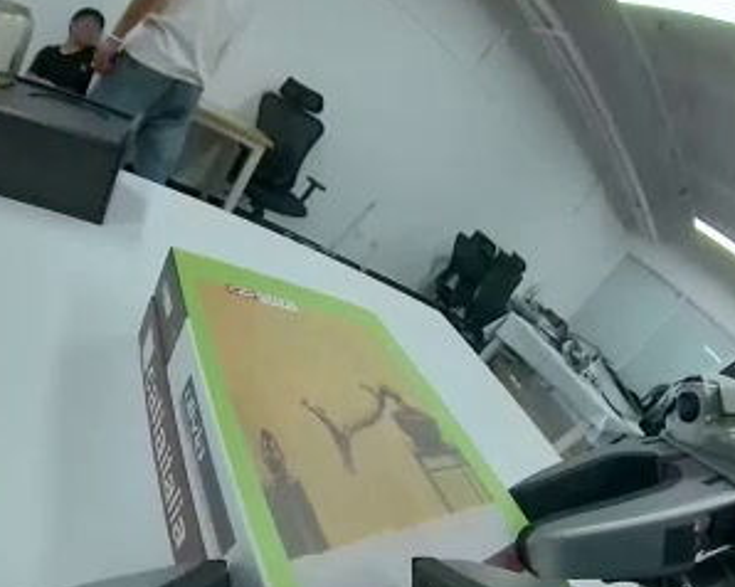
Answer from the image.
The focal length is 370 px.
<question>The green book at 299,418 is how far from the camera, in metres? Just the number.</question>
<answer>0.116</answer>
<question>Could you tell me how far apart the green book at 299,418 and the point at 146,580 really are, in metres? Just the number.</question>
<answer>0.068</answer>
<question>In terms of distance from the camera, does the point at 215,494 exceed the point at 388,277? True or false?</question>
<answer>false</answer>
